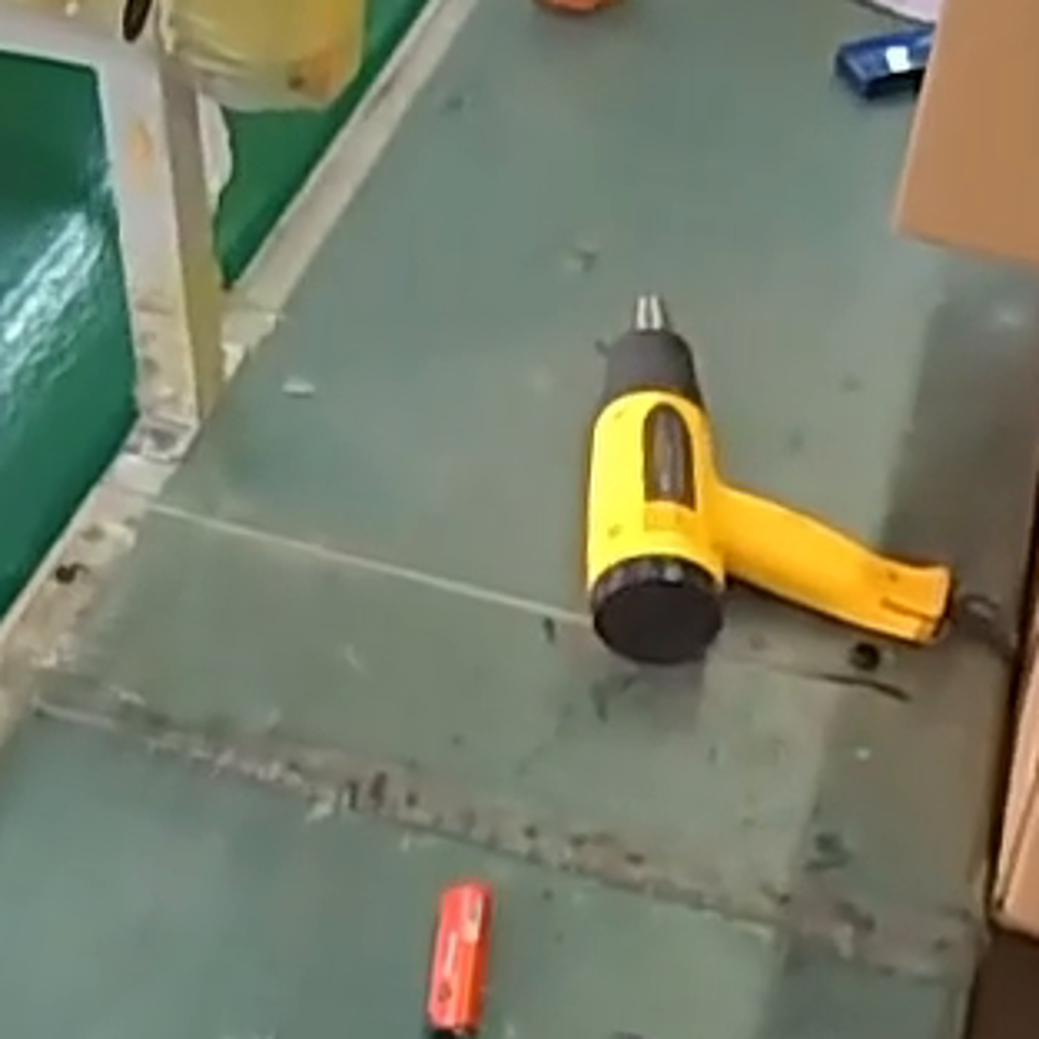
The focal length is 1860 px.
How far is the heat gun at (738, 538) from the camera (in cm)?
107.5
